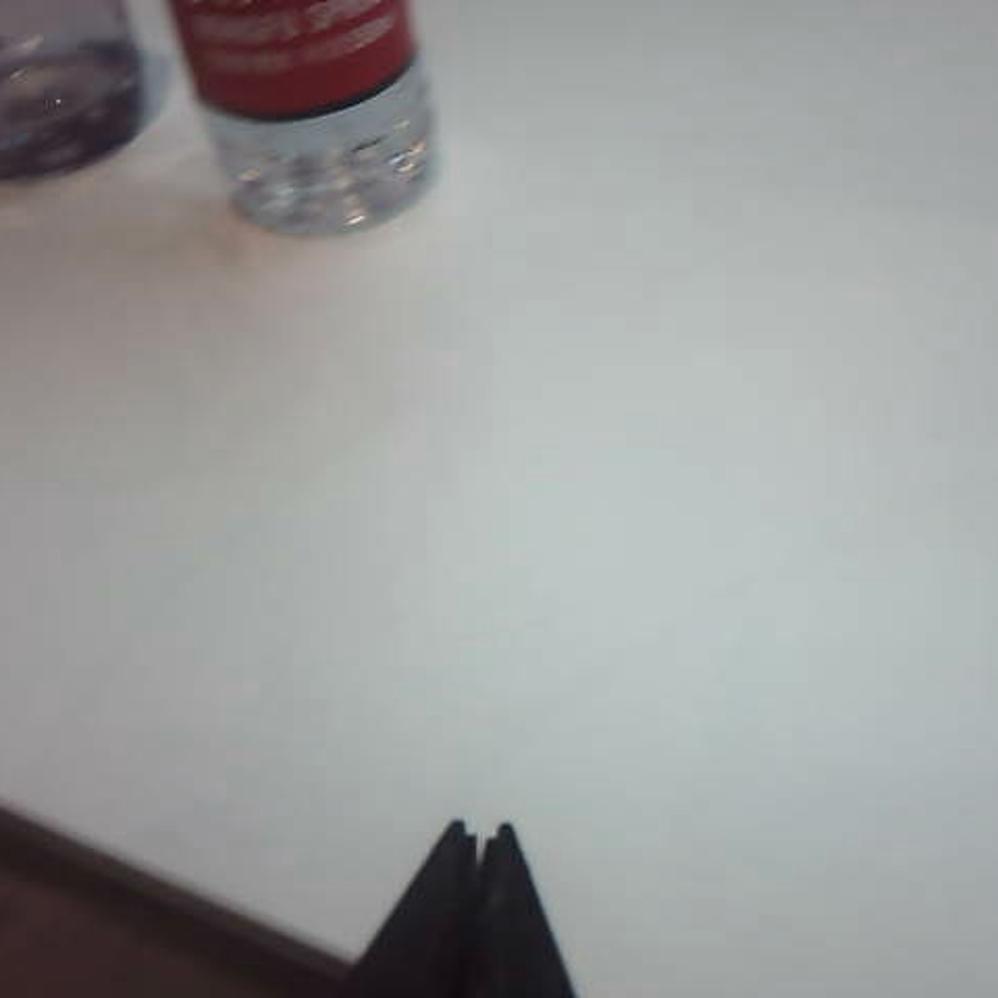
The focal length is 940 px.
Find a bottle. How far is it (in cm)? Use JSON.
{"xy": [312, 88], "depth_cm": 22.8}
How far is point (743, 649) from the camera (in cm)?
18.2
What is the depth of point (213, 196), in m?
0.28
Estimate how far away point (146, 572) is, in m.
0.20
